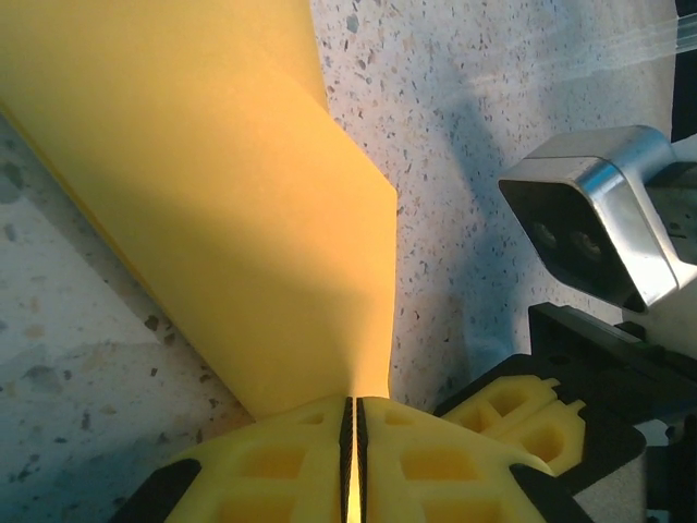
Prompt: Range to the point at (256, 452)? In centimeters, please. Just the number.
Response: 6.9

Prompt: Give an estimate of the distance between the point at (263, 223) and the point at (256, 452). In centimeters, please. Just the number.
Response: 3.7

Prompt: Of the two, the point at (684, 359) and the point at (113, 114), which is closest to the camera?
Response: point at (113, 114)

Prompt: how far away is the point at (536, 74) from the point at (196, 359)
In centimeters, please. Just the number.
Response: 20.2

Prompt: Estimate depth: the point at (263, 223). In centimeters, please. Just the number.
Response: 6.9

Prompt: distance from camera to the point at (196, 359)? In centimeters, please. Just the number.
Response: 8.0

Prompt: Tell me the distance from the viewpoint to the point at (219, 301). In centimeters, please. Just the number.
Response: 6.9

Prompt: How far is it from the point at (684, 359) over to the point at (113, 114)? In centimeters, please. Just the number.
Response: 15.0

